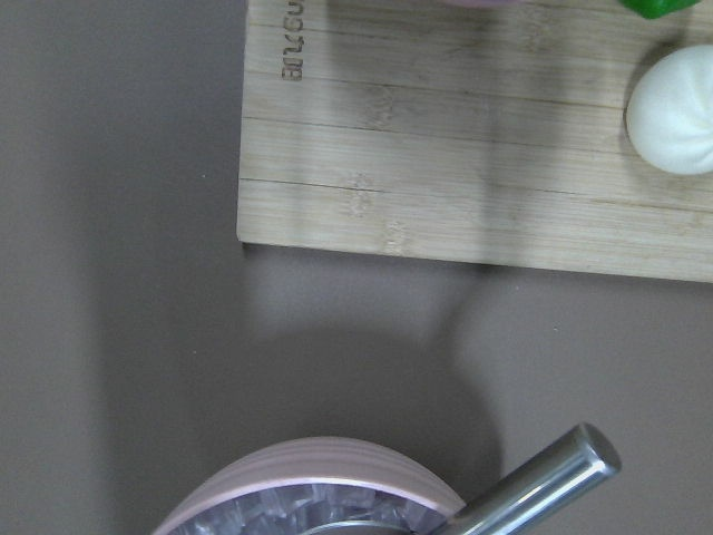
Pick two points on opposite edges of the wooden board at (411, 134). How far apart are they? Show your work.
Physical span ≈ 20.0 cm
Opposite edges: (242, 131), (626, 140)
Span in pixels = √((626 − 242)² + (140 − 131)²) = 384 px
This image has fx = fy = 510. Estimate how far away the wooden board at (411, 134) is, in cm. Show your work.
Depth = focal length × physical span ÷ span in pixels = 510 × 20.0 ÷ 384 = 26.6 cm
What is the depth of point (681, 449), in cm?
32.1
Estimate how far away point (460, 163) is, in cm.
27.1
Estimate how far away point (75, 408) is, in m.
0.312
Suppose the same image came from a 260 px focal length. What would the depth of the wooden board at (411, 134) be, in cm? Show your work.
Depth = focal length × physical span ÷ span in pixels = 260 × 20.0 ÷ 384 = 13.5 cm
